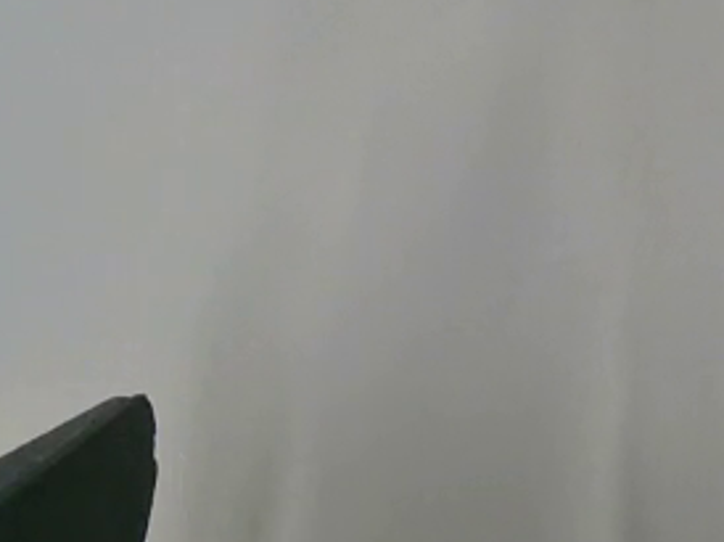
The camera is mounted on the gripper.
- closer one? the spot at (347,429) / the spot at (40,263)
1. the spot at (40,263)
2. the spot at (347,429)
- 2. the spot at (347,429)
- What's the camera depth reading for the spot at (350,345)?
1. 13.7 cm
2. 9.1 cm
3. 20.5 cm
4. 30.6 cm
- 4. 30.6 cm
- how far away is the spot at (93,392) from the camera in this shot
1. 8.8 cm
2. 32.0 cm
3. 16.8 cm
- 2. 32.0 cm
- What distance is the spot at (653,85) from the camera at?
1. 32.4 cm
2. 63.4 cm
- 1. 32.4 cm
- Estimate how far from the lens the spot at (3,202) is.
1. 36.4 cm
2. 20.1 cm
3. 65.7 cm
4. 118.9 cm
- 1. 36.4 cm
